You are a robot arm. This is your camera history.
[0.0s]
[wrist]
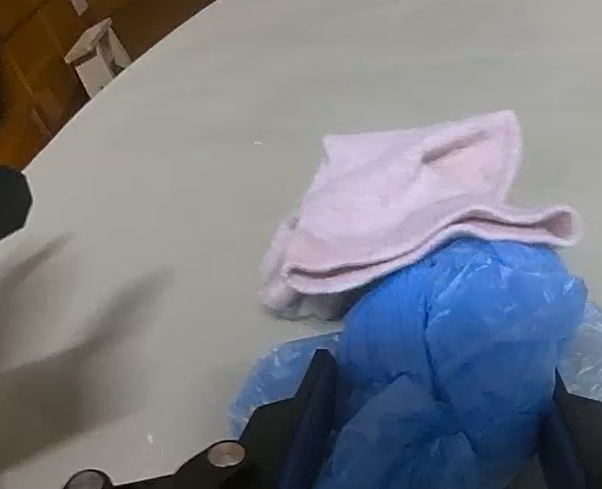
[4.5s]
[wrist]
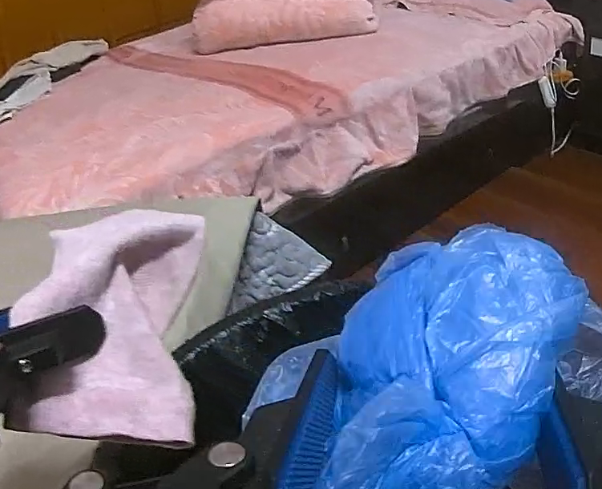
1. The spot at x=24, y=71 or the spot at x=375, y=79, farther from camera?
The spot at x=24, y=71
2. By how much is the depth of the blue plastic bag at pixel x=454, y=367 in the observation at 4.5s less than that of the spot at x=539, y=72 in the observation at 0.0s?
11.9 cm
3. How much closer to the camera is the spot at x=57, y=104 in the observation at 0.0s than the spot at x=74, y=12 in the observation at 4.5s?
101.9 cm
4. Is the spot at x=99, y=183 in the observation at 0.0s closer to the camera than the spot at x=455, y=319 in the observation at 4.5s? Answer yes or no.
No
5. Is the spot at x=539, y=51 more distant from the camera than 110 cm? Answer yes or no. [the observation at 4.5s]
Yes
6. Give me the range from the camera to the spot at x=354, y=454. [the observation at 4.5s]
8.8 cm
